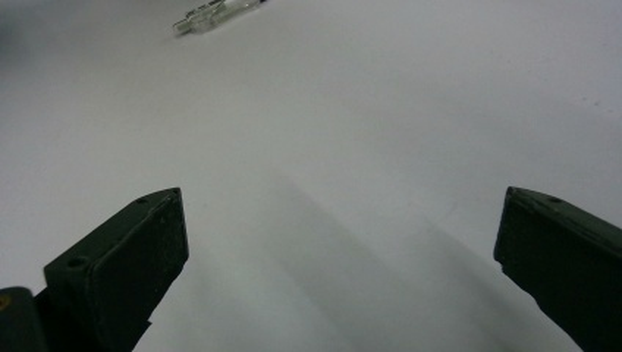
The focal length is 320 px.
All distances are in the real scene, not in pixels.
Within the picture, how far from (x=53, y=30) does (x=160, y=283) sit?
0.907 feet

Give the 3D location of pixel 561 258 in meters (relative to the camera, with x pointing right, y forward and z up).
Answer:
(0.054, 0.069, -0.018)

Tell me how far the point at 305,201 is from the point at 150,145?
9.3 centimetres

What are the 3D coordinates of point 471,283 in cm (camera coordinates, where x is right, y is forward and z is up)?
(5.7, 11.2, -3.8)

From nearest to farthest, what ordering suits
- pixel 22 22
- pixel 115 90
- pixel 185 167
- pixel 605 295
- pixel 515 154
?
pixel 605 295, pixel 515 154, pixel 185 167, pixel 115 90, pixel 22 22

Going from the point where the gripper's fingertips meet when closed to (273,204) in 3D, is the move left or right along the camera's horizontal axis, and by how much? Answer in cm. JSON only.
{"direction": "left", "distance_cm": 2.5}

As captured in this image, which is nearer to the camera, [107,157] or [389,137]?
[389,137]

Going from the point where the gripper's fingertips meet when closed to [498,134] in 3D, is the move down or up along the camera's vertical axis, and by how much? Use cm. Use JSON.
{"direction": "up", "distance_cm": 2.5}

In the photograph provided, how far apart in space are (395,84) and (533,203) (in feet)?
0.339

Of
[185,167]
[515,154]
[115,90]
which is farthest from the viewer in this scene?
[115,90]

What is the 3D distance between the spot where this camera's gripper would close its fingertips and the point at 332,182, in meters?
0.029

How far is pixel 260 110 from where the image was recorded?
16.9 cm

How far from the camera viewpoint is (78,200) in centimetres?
16.0

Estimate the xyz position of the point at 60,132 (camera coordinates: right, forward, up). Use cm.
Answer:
(-14.8, 18.7, 2.5)

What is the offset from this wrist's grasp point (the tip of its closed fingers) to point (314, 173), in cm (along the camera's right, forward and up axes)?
(-0.7, 3.3, 0.7)

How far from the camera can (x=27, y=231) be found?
155 mm

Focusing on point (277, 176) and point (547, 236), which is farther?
point (277, 176)

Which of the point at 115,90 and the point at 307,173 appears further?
the point at 115,90

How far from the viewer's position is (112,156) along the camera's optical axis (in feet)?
0.561

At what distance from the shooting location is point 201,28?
21.4cm

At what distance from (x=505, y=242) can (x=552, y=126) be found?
0.084m

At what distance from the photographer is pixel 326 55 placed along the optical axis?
18.2 cm

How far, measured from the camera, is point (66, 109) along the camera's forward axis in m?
0.198

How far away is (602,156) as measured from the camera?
12.7cm

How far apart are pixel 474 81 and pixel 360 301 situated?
0.118m

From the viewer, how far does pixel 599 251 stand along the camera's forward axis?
60 mm

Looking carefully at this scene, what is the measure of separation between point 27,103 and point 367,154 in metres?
0.223
